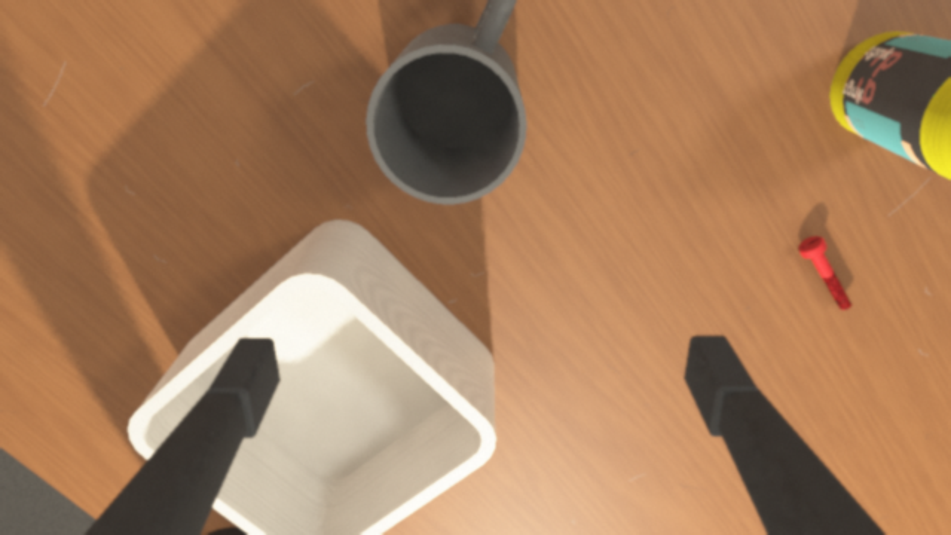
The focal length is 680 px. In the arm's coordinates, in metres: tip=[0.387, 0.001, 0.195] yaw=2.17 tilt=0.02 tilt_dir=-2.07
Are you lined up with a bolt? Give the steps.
Bolt: pixel (825, 269)
Spot straight below the gripper: (484, 87)
Offset right in the image ≈ 0.208 m
Offset up in the image ≈ -0.108 m
Image right, in the arm's axes = (cos(yaw), sin(yaw)) = (cos(2.17), sin(2.17)) = (-0.564, 0.826)
Image up, in the arm's axes = (-sin(yaw), cos(yaw)) = (-0.826, -0.564)
Move = offset right × image right + offset up × image up = 0.208 × (-0.564, 0.826) + (-0.108) × (-0.826, -0.564) = (-0.028, 0.233) m
Target = tip + move = (0.387, 0.001) + (-0.028, 0.233) = (0.359, 0.234) m
Distance to move = √((-0.028)² + 0.233²) = 0.235 m
Lined up (within 0.02 m)? 0.235 ≥ 0.02, so no
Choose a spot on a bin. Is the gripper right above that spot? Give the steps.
Bin: pixel (341, 393)
Spot straight below the gripper: (484, 87)
Offset right in the image ≈ -0.098 m
Offset up in the image ≈ -0.207 m
Image right, in the arm's axes = (cos(yaw), sin(yaw)) = (cos(2.17), sin(2.17)) = (-0.564, 0.826)
Image up, in the arm's axes = (-sin(yaw), cos(yaw)) = (-0.826, -0.564)
Move = offset right × image right + offset up × image up = -0.098 × (-0.564, 0.826) + (-0.207) × (-0.826, -0.564) = (0.226, 0.036) m
Target = tip + move = (0.387, 0.001) + (0.226, 0.036) = (0.613, 0.037) m
Distance to move = √(0.226² + 0.036²) = 0.229 m
Lined up (within 0.02 m)? 0.229 ≥ 0.02, so no
